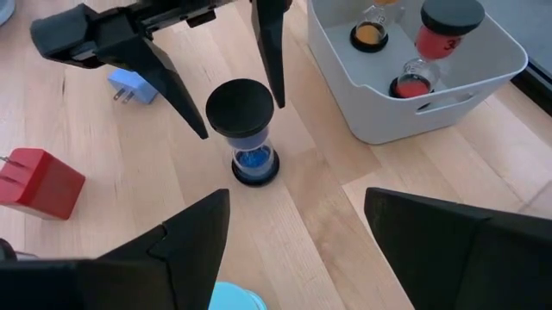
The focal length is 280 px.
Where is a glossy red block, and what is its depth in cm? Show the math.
Location: (40, 181)
Edges: (31, 213), (48, 153)
Size in the image = √((48 - 31)² + (213 - 153)²) = 62 px
True size ≈ 5.0 cm
Depth = focal length · true size / size in the image = 280 · 5.0 / 62 = 22.6 cm
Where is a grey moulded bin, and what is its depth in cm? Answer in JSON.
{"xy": [380, 112], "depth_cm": 23.3}
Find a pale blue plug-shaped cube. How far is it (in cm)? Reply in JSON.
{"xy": [129, 86], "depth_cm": 29.8}
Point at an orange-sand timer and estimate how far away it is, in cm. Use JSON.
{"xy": [369, 33], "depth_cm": 33.9}
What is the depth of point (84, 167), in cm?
28.3
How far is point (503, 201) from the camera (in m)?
0.254
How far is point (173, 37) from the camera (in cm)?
37.1
